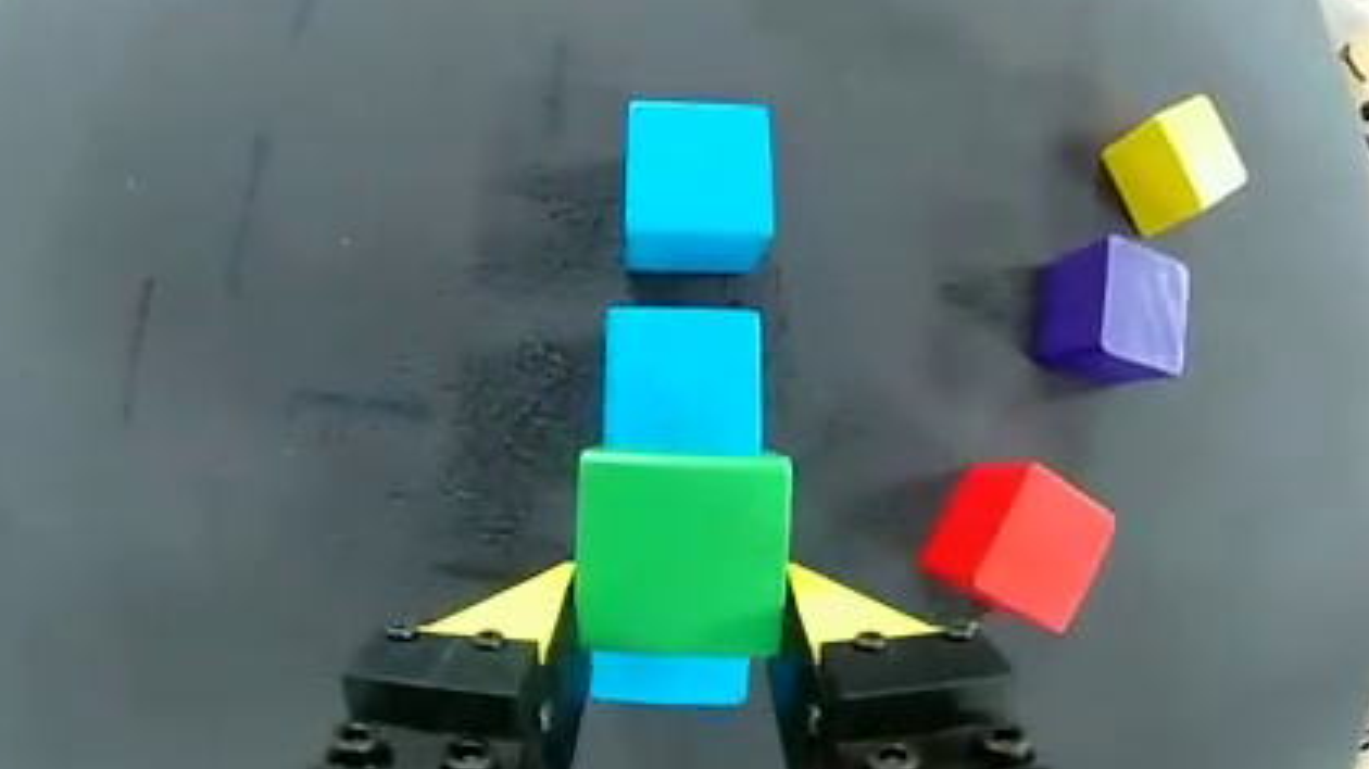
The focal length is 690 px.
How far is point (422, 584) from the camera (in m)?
0.145
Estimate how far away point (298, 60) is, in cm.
17.0
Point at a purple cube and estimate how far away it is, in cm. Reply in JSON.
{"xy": [1113, 298], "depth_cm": 14.0}
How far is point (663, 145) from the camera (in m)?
0.140
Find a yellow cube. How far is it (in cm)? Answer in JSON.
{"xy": [1178, 167], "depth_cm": 15.4}
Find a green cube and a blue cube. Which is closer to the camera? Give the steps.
Green cube: pixel (679, 536), depth ≈ 9.0 cm
Blue cube: pixel (699, 161), depth ≈ 14.0 cm
Compare the depths: 9.0 < 14.0
Answer: green cube
